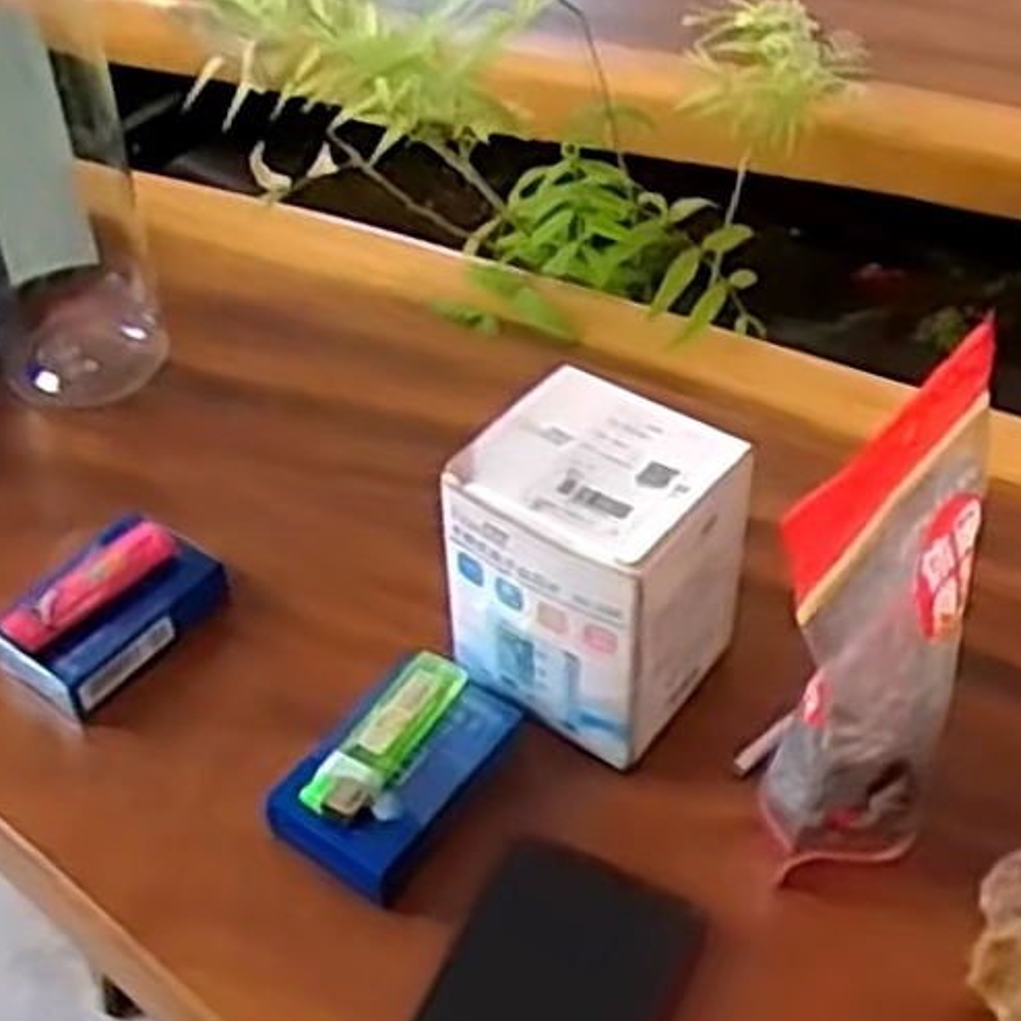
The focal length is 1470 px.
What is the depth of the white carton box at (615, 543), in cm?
57.1
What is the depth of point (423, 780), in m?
0.539
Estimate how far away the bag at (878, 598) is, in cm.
49.7
